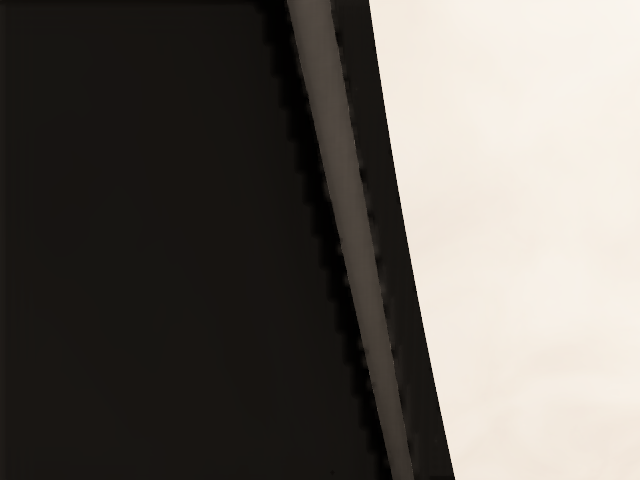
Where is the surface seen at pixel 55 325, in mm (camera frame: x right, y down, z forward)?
(-48, 15, 81)

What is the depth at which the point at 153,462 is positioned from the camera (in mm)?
104

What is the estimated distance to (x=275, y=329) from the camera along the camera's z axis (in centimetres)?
24.0

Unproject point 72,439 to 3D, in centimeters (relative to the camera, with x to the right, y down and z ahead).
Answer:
(-4.4, 3.6, 8.0)

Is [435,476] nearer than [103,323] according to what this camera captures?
Yes

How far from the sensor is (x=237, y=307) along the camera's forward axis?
0.602 feet

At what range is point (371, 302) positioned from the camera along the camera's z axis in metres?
0.930

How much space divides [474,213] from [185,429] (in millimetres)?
773

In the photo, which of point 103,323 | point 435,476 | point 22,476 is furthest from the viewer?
point 103,323

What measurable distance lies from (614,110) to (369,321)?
58.2 centimetres

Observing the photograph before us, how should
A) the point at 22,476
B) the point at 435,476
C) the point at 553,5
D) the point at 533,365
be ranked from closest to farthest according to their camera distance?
the point at 435,476 → the point at 22,476 → the point at 553,5 → the point at 533,365

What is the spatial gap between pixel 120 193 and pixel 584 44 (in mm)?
766

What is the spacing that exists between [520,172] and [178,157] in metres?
0.746

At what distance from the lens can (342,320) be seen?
0.622 m

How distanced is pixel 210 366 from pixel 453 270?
799 mm

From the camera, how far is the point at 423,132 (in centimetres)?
74.0

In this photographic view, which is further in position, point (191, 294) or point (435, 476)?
point (191, 294)

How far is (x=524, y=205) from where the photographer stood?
2.658 feet

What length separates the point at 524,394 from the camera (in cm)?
107.9

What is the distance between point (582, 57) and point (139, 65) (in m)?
0.742

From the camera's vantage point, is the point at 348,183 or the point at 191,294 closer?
the point at 191,294

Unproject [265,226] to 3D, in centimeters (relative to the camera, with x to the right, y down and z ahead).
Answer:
(-3.2, -0.8, 25.9)

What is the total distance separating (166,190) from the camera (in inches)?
5.37
